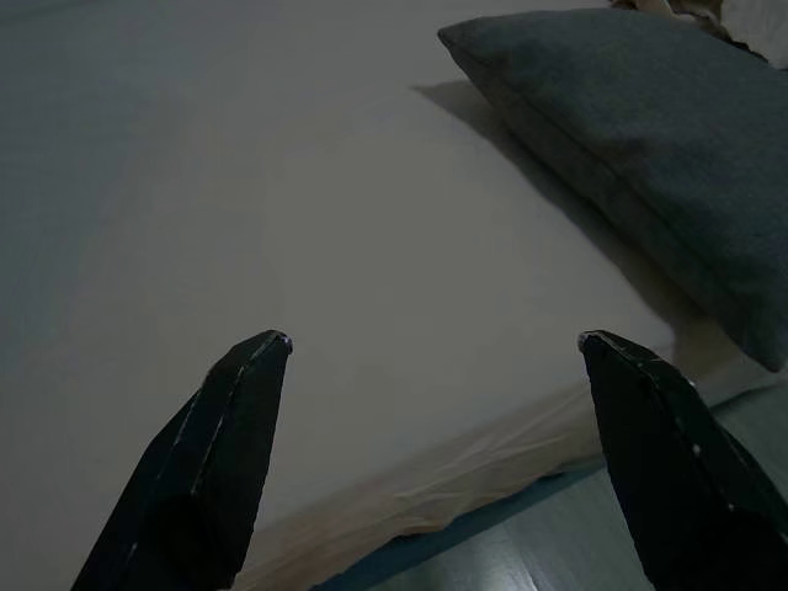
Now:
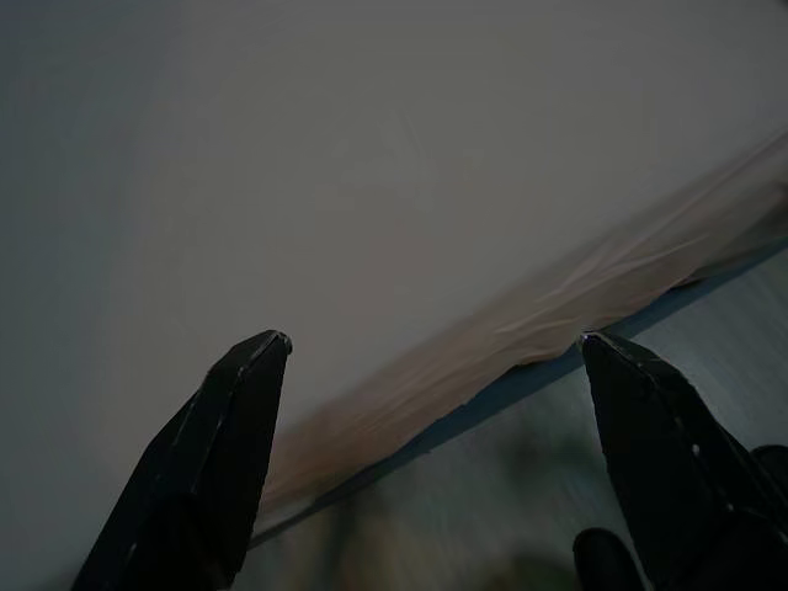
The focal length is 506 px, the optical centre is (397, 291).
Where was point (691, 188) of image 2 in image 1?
[562, 394]
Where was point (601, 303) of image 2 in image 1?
[485, 482]
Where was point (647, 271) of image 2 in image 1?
[524, 458]
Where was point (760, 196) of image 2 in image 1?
hidden
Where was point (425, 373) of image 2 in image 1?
[318, 530]
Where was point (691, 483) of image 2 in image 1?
on the gripper
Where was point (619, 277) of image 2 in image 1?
[502, 460]
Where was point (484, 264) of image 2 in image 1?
[391, 430]
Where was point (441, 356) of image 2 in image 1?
[337, 514]
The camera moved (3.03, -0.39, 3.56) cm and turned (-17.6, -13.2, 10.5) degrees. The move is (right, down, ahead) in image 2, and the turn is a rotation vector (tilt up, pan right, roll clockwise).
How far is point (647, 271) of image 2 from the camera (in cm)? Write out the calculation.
In image 1: (524, 458)
Lens distortion: small
With the camera's turn undone = (524, 458) rotated by (17.6, 13.2, -10.5) degrees = (665, 267)
Disparity in x = 665 - 647 = 18 px
Pixels from centre = 665 - 397 = 268 px
Depth = (focal length * move right - pixels from centre * move ahead) / disparity = (506 * 3.03 - 268 * 3.56) / 18 = (1533.18 - 954.08) / 18 = 579.1 / 18 = 32.2 cm
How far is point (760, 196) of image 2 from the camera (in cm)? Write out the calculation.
In image 1: hidden, so can't triangulate
Depth by eye ~ 31.7 cm
